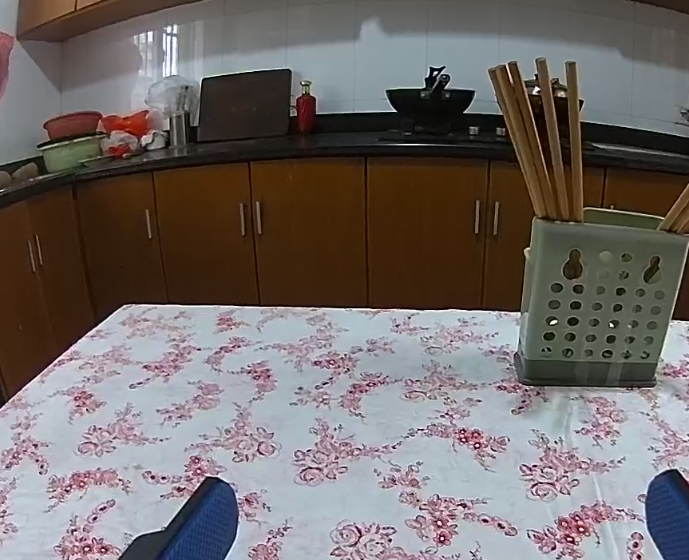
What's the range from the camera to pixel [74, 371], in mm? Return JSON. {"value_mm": 443}
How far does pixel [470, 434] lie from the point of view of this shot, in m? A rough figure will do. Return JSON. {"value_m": 0.33}
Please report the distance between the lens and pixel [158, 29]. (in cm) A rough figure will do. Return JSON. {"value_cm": 206}
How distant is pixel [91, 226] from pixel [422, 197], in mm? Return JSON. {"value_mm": 1258}
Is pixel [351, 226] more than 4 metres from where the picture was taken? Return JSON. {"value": false}
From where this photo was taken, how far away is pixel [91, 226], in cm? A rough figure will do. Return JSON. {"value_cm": 174}
